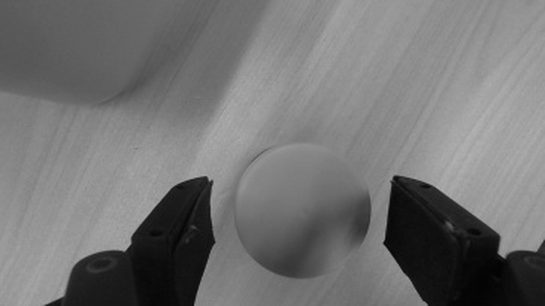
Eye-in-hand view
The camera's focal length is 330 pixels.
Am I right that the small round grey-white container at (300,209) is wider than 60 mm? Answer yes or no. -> No.
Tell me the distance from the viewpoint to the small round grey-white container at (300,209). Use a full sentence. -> Relative to the camera, the small round grey-white container at (300,209) sits at a depth of 91 mm.
